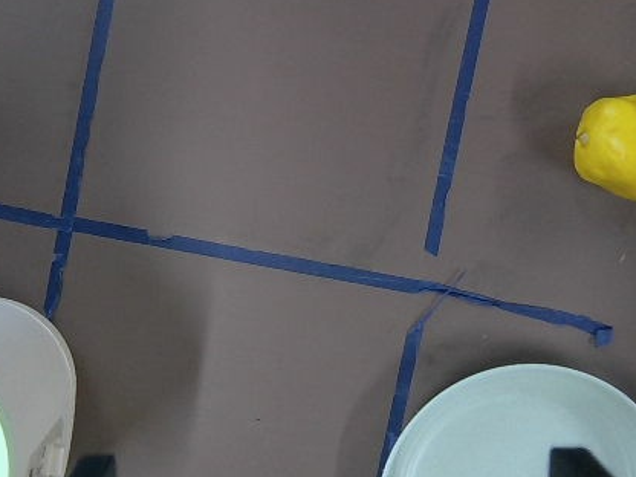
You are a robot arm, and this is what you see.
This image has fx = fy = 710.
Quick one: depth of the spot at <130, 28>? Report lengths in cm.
45.5 centimetres
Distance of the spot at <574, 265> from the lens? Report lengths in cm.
48.8 centimetres
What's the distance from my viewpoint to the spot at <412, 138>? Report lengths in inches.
18.6 inches
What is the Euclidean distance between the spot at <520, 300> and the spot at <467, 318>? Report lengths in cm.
3.8 centimetres
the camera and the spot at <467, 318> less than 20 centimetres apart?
No
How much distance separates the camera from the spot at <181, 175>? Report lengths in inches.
18.4 inches
